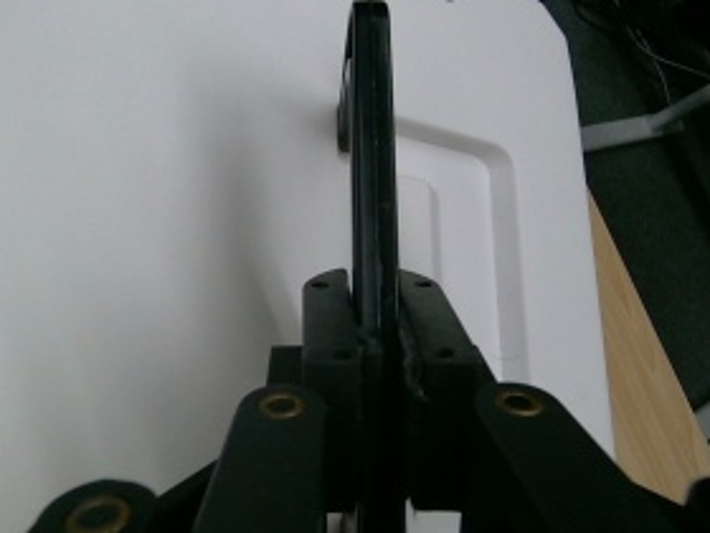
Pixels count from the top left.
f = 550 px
depth difference (point column 445, row 313 farther than point column 264, row 432) (millimeters): 27
depth difference (point column 622, row 247 farther than point column 105, row 173) (millimeters): 1290
depth difference (point column 678, row 282 farther than point column 54, row 211) (millimeters): 1364
measured distance point column 54, row 211 to point column 105, row 173 (millimeters): 18
